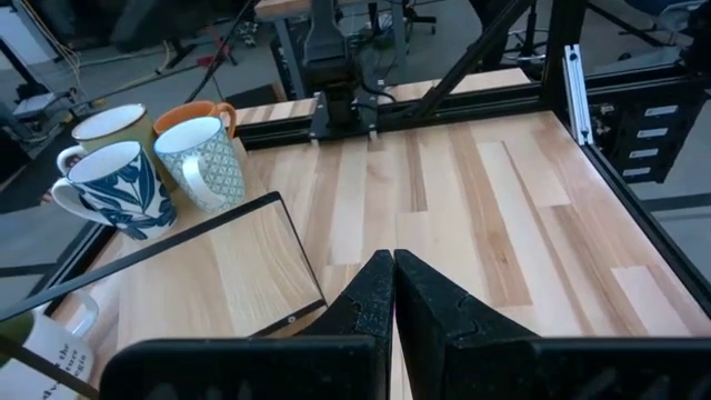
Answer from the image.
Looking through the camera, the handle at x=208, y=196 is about 44.2 centimeters away.
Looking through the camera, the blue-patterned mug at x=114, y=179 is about 39.7 centimeters away.
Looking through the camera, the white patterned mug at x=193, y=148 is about 40.8 centimeters away.
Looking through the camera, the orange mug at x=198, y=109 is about 50.2 centimeters away.
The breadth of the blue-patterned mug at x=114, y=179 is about 10.2 centimeters.
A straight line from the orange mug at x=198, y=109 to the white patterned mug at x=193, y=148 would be 12.2 centimeters long.
